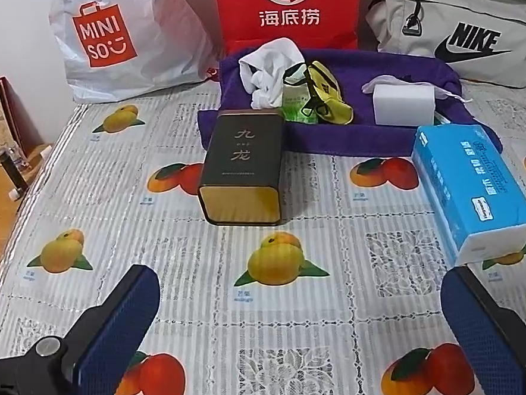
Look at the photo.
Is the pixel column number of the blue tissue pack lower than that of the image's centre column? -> no
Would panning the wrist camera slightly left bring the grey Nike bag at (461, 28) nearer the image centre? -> no
